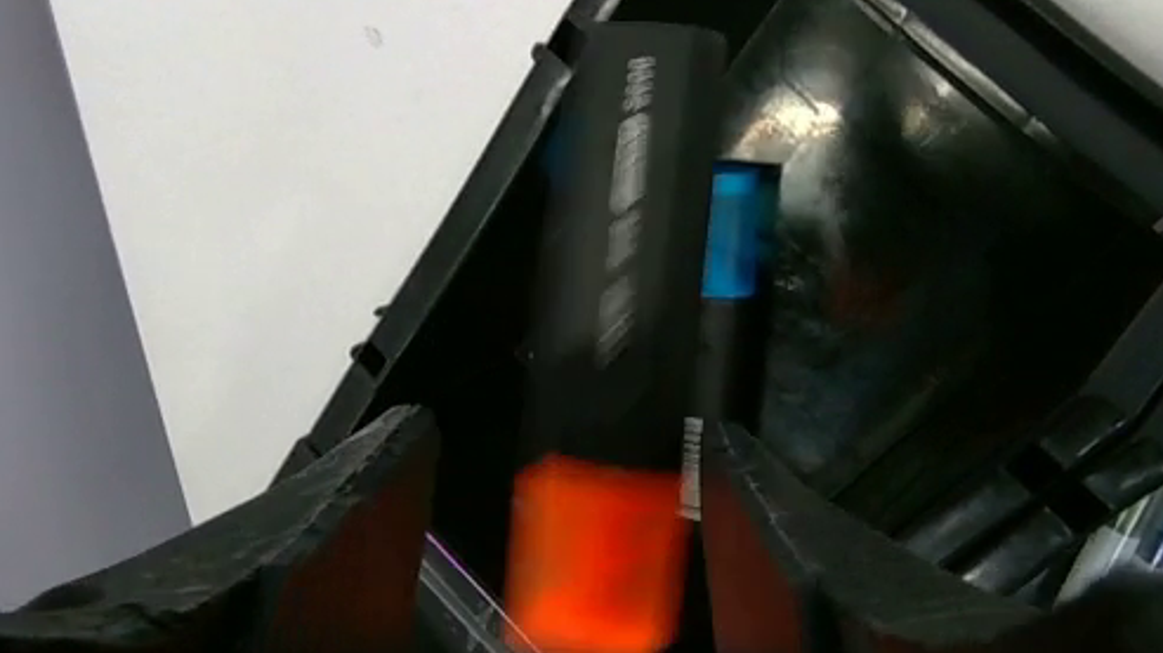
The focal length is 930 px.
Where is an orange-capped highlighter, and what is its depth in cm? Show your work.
Pixel: (595, 524)
Edge pixels: (535, 341), (695, 355)
Span in pixels = √((695 - 535)² + (355 - 341)²) = 161 px
True span ≈ 2.8 cm
Distance = focal length · true span / span in pixels = 930 · 2.8 / 161 = 16.2 cm
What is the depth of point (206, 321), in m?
0.363
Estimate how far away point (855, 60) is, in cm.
22.2
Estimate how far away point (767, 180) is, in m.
0.229
